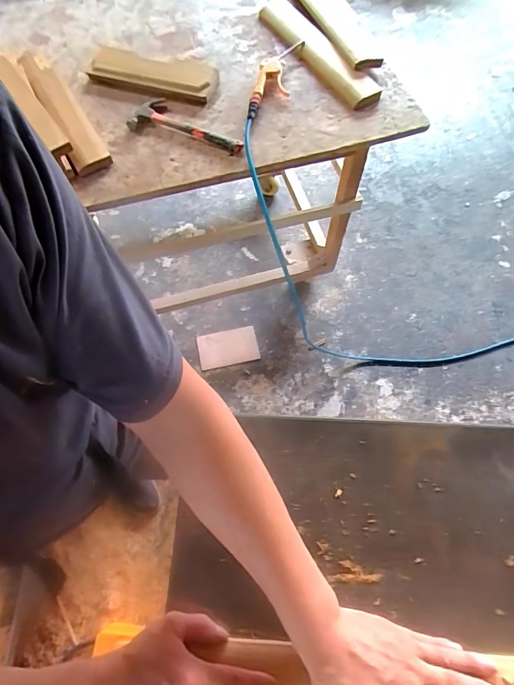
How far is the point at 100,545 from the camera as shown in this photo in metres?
1.255

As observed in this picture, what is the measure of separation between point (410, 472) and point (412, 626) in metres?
0.154

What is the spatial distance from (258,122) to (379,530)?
90.9cm

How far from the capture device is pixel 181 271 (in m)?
1.769

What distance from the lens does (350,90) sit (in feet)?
3.360

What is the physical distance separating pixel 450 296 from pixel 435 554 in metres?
1.399

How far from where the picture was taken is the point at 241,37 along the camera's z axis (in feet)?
3.760

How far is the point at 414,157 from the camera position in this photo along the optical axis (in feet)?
6.585

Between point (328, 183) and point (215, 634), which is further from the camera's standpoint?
point (328, 183)

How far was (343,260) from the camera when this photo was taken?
1763mm

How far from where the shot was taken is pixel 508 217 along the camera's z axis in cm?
180.9

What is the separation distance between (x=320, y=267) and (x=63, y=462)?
1.235 metres

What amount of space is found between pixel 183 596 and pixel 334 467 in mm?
218

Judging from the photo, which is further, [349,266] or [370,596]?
[349,266]

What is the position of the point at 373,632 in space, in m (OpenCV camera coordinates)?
(0.112, 0.278, 0.376)

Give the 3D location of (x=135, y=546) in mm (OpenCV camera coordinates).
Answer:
(-389, 655, 1259)

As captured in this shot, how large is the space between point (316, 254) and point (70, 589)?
1.368 meters

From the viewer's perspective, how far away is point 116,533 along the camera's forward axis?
127.1 centimetres

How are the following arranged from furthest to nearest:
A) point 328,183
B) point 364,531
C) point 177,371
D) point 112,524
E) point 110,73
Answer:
point 328,183
point 112,524
point 110,73
point 364,531
point 177,371

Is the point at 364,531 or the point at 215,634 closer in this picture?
the point at 215,634

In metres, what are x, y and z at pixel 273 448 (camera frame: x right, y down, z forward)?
(0.020, 0.132, 0.485)

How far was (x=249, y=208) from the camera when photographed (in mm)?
1856

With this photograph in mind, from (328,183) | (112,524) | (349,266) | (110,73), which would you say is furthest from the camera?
(328,183)
